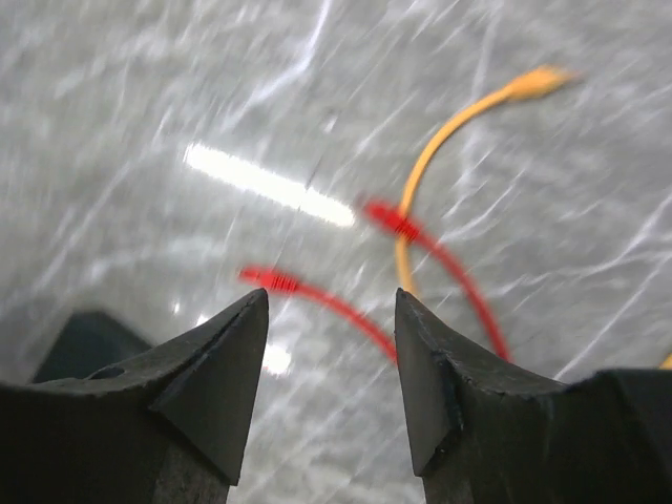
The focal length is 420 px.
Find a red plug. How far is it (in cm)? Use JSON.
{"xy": [381, 212], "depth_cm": 25.9}
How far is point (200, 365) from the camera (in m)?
0.082
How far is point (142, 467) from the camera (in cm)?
6.3
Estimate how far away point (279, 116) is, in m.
0.271
